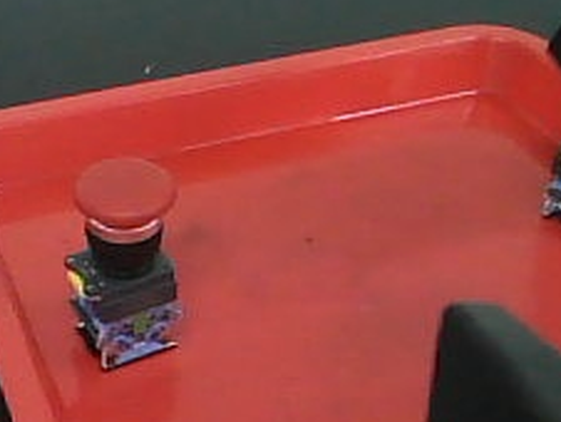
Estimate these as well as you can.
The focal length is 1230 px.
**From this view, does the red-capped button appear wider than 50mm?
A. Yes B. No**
B. No

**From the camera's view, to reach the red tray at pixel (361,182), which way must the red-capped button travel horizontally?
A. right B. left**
A. right

